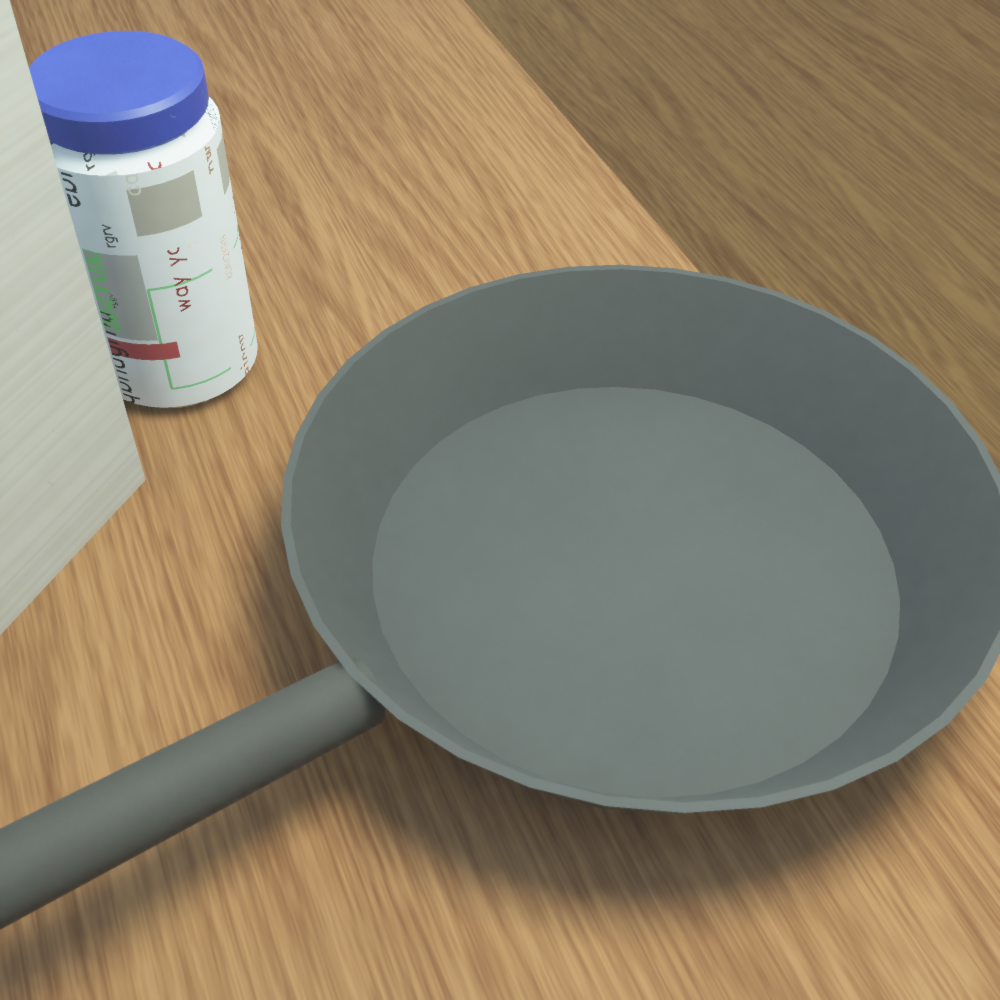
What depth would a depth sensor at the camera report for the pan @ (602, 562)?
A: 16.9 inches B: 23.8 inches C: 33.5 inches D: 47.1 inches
A
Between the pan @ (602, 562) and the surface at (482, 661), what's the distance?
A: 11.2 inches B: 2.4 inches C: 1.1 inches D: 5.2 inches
B
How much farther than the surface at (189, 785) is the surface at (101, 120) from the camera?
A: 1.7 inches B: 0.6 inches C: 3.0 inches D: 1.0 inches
C
